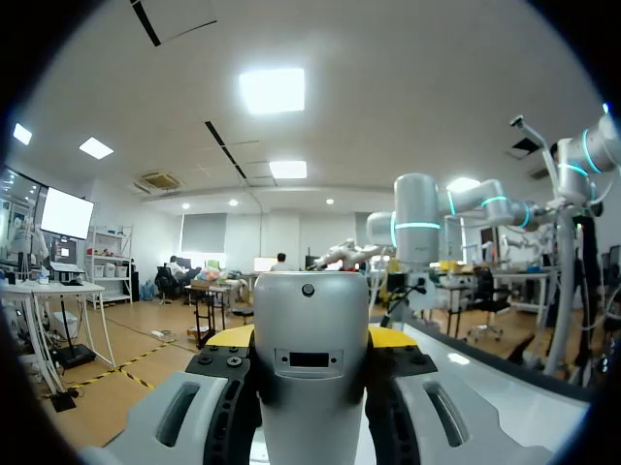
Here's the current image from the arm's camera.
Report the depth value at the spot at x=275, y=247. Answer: The spot at x=275, y=247 sits about 194.4 in away.
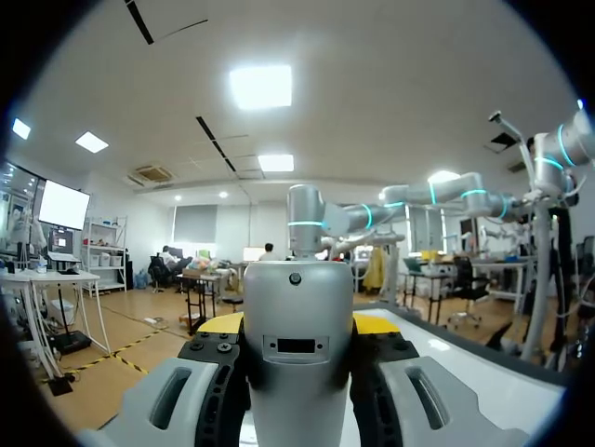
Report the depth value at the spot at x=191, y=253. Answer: The spot at x=191, y=253 sits about 184.9 in away.
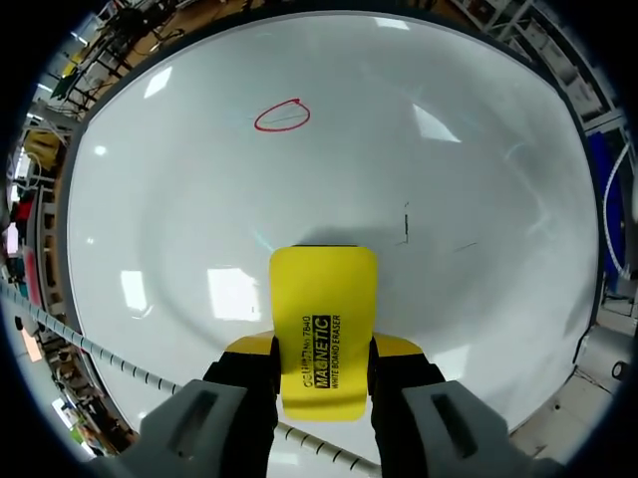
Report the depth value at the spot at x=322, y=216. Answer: The spot at x=322, y=216 sits about 4.7 in away.
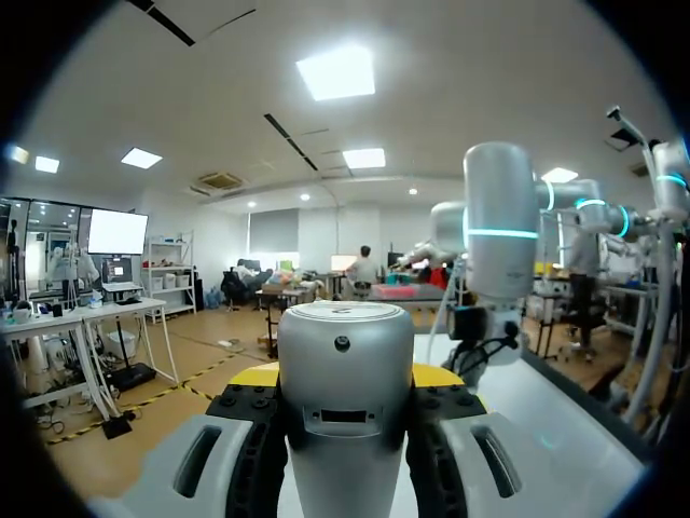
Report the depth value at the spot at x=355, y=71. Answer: The spot at x=355, y=71 sits about 53.5 in away.
